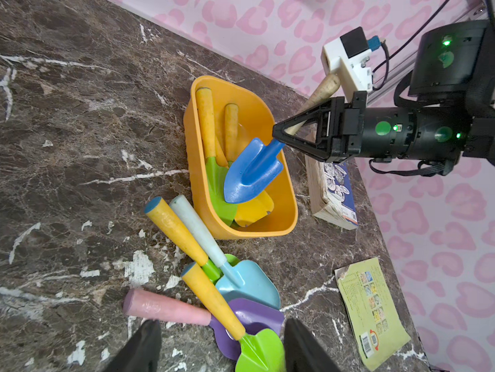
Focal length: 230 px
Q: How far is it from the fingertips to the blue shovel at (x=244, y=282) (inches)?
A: About 8.9 inches
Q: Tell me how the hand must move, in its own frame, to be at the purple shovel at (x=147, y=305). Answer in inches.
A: 3.1 inches to the left, 4.3 inches down, 4.1 inches forward
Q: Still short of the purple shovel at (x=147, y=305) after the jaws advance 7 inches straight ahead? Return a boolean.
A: False
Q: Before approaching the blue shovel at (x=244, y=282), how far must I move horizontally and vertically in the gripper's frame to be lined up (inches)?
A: 1.2 inches to the right, 5.7 inches down
